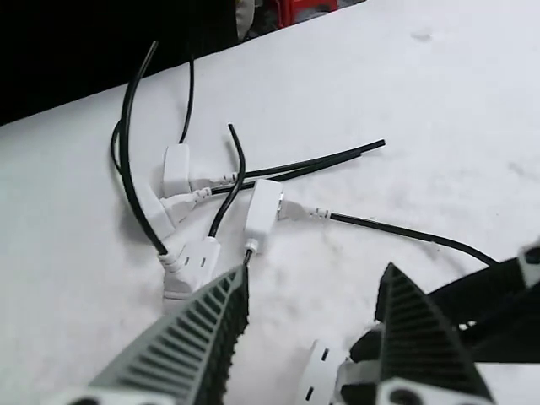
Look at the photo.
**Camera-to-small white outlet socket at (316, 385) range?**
Estimated at 21.6 cm.

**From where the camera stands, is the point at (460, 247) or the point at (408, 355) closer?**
The point at (408, 355) is closest.

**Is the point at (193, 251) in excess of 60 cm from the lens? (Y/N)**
N

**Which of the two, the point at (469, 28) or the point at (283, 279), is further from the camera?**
I'd go with the point at (469, 28).

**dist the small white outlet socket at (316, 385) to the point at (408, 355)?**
Around 14.6 cm, point to point.

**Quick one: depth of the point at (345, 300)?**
The point at (345, 300) sits about 24.7 cm away.

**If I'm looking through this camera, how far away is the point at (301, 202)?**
Approximately 28.3 cm.

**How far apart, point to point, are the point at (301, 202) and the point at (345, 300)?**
Somewhere around 7.7 cm.

